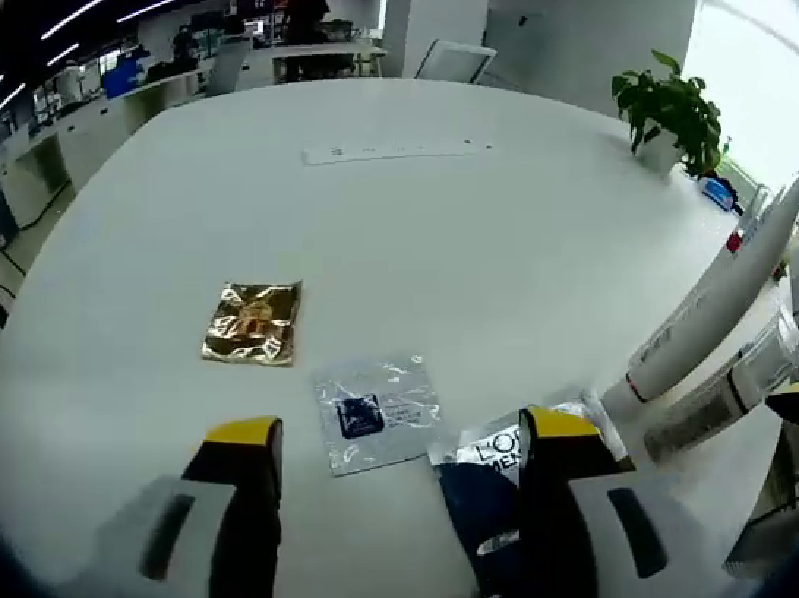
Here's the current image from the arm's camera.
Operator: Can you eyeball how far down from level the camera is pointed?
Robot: About 50 deg
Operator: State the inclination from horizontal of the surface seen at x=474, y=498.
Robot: About 1 deg
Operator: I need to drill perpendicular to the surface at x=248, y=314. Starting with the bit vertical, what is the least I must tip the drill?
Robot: About 1 deg
